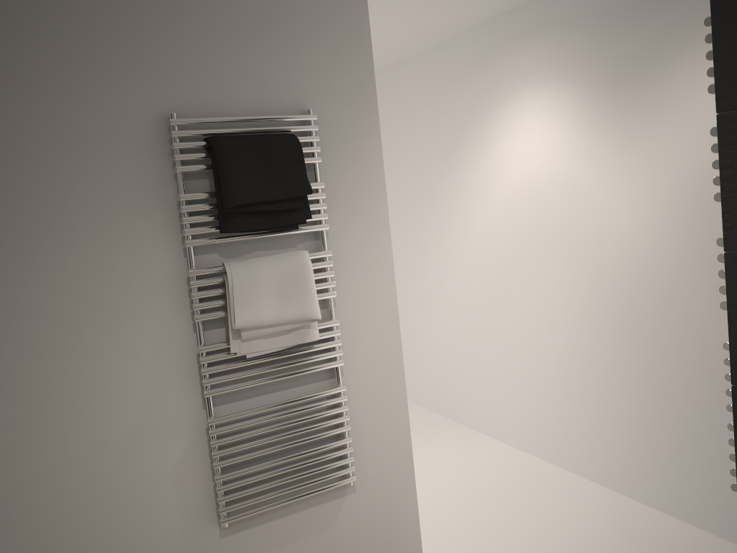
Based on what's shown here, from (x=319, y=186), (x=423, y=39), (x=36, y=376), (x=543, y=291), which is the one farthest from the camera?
(x=423, y=39)

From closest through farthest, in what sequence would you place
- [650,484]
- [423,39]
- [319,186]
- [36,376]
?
[36,376] < [319,186] < [650,484] < [423,39]

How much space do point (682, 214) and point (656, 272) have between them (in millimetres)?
295

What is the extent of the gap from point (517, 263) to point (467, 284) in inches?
20.3

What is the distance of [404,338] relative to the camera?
16.2 feet

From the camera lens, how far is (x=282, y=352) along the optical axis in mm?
2060

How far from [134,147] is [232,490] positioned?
1.11 m

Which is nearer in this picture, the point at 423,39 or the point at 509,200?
the point at 509,200

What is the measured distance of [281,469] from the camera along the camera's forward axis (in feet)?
6.79

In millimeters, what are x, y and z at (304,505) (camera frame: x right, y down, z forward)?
(-215, 846, 2156)

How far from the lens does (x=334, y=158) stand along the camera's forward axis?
217 cm

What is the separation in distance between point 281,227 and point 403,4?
1.69 metres

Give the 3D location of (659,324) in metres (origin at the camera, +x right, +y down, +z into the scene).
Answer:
(1.31, 0.31, 2.87)

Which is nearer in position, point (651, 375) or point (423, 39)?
point (651, 375)

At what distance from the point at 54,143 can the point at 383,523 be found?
5.46 feet

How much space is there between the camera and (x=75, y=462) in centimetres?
182

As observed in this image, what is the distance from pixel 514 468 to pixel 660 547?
0.99 m

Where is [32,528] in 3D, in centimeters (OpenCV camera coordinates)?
(-93, 76, 177)

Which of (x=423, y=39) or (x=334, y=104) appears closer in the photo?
(x=334, y=104)

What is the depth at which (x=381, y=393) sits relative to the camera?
2.28 metres

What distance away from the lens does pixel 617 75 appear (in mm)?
2898

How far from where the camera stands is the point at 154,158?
1896 millimetres

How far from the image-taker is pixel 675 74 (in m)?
2.64
